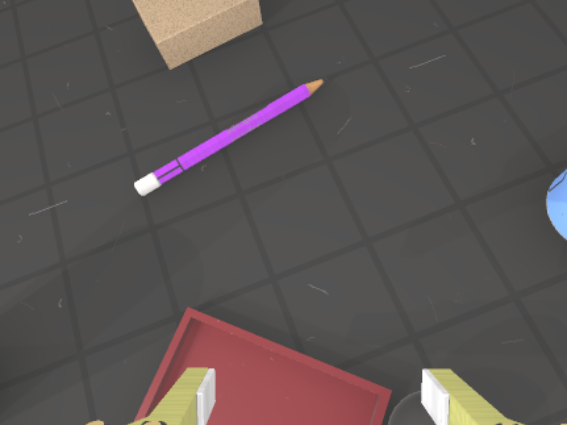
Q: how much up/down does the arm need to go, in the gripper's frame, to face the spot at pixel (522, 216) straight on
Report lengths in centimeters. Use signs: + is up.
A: 6.3
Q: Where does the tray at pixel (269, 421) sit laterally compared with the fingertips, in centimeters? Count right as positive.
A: -2.1
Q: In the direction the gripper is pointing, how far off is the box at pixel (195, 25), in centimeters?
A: 12.9
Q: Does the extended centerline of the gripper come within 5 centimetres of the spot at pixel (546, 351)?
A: no
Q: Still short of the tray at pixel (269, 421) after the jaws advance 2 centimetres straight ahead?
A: yes
